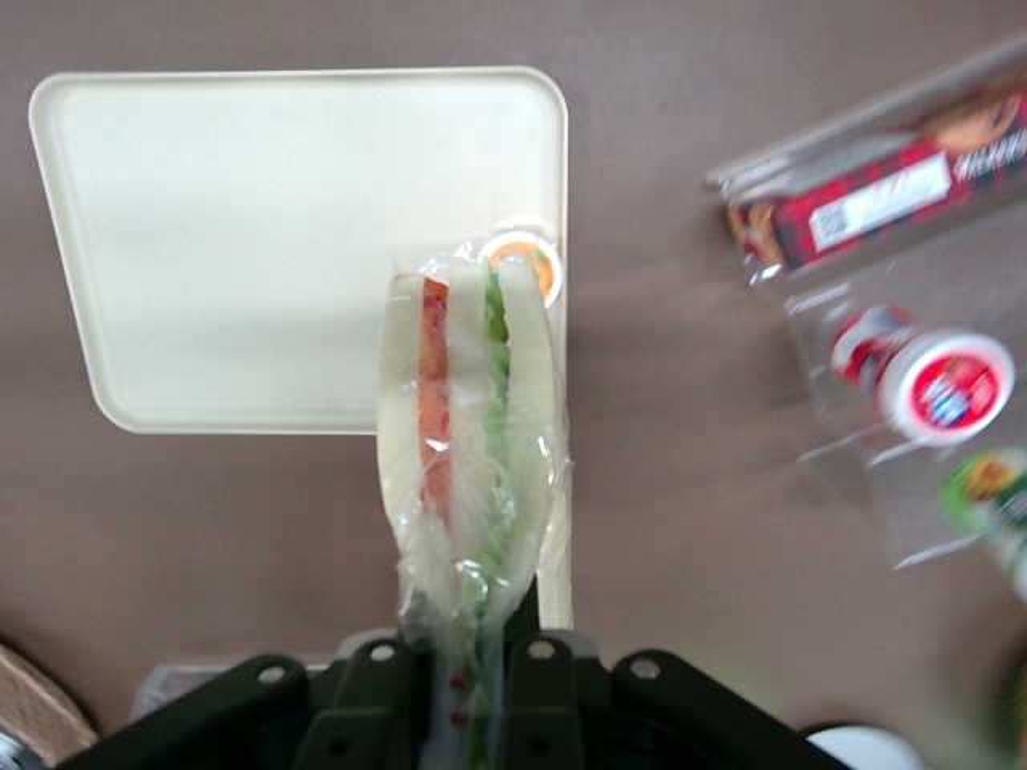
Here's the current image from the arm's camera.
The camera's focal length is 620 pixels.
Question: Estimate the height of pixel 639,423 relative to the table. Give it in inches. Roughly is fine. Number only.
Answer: 0

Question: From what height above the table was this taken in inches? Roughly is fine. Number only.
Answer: 18

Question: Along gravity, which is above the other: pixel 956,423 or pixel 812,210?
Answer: pixel 956,423

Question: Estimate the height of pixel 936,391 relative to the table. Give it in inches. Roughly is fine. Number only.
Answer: 7

